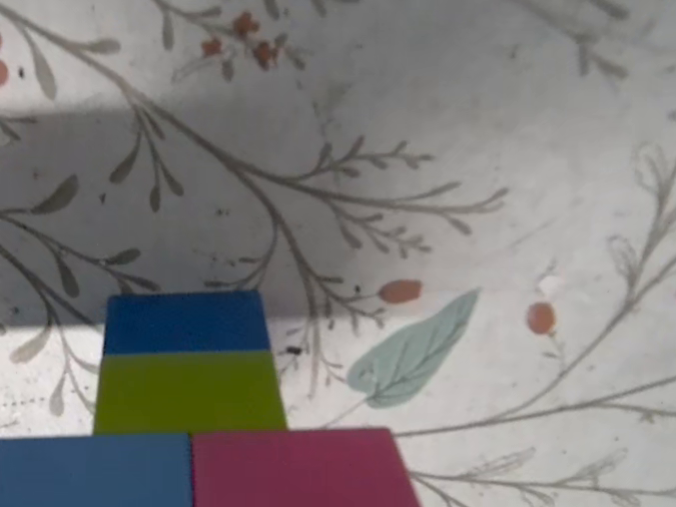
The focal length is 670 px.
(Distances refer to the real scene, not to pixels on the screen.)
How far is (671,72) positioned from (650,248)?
34mm

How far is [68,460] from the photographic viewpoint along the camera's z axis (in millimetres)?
93

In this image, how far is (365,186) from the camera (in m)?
0.134

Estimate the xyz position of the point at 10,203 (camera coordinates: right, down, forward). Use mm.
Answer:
(-63, -9, 118)

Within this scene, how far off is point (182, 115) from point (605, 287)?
0.094 m

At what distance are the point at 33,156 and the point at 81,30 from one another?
0.93 inches

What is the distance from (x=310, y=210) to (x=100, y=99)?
45 mm

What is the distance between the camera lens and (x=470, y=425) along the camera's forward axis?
170mm

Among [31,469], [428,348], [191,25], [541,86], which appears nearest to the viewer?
[31,469]

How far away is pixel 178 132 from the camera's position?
12.0cm

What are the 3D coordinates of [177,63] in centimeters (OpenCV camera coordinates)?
(-2.8, -3.1, 11.5)

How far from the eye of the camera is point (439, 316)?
0.153 meters

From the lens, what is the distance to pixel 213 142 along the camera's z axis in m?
0.123

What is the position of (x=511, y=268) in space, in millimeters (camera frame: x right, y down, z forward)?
(32, 3, 150)

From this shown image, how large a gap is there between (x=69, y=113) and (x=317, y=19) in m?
0.045

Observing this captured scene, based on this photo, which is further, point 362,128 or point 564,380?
point 564,380

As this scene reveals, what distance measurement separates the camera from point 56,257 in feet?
0.412

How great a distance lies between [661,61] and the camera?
0.136 m

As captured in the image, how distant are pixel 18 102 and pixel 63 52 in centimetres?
1.2

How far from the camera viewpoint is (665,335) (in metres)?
0.167

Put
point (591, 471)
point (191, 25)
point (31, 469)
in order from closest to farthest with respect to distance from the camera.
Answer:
1. point (31, 469)
2. point (191, 25)
3. point (591, 471)

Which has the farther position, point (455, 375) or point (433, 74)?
point (455, 375)

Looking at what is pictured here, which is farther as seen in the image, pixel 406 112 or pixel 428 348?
pixel 428 348
